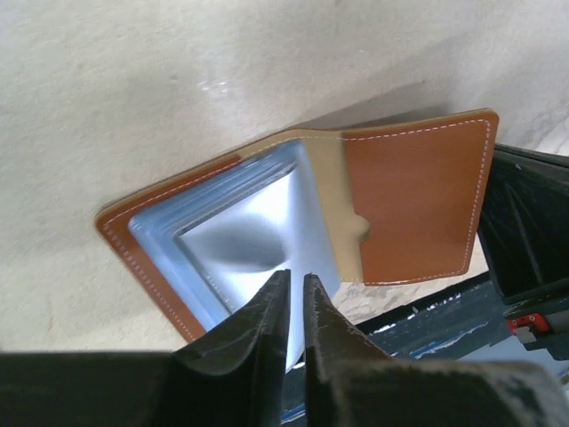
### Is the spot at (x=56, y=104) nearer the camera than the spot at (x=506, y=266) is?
yes

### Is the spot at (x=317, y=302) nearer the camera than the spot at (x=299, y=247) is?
yes

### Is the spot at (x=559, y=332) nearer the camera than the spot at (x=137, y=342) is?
yes

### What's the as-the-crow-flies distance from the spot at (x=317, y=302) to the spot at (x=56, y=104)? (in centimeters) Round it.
10 cm

